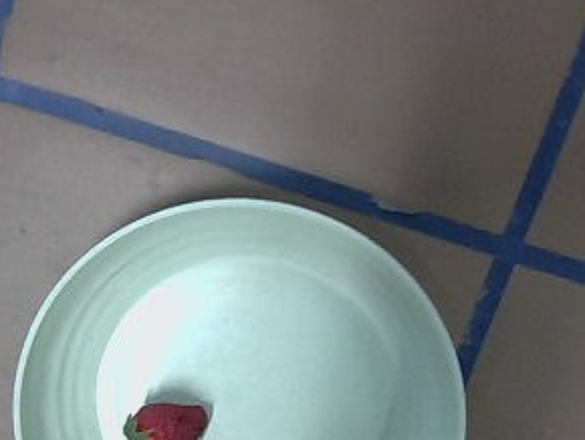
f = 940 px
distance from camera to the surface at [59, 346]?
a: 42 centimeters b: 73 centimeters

a

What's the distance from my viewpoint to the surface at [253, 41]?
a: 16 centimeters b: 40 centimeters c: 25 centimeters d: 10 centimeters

b

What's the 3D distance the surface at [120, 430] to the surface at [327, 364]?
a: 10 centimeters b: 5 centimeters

a

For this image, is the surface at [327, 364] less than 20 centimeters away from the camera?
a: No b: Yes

a

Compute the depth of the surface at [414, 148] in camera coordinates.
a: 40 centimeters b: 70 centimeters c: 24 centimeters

a

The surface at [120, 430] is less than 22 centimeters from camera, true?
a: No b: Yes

a

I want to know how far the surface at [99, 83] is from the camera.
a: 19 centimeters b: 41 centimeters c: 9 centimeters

b

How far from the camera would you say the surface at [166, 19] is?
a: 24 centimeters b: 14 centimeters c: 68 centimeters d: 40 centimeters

d

